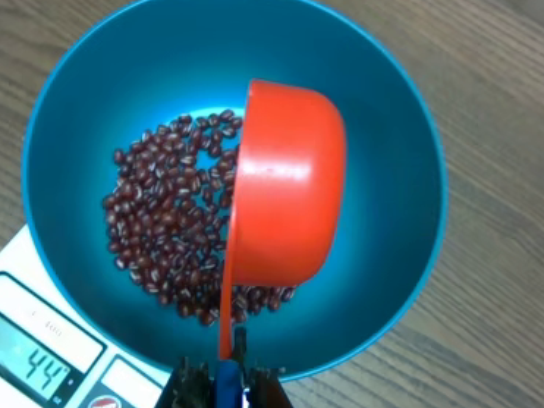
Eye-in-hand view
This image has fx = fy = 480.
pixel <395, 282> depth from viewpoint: 201 mm
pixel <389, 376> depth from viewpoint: 278 mm
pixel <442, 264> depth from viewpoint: 308 mm
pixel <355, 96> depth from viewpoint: 234 mm
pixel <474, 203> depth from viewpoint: 326 mm
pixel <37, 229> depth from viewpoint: 165 mm
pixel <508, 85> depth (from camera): 364 mm
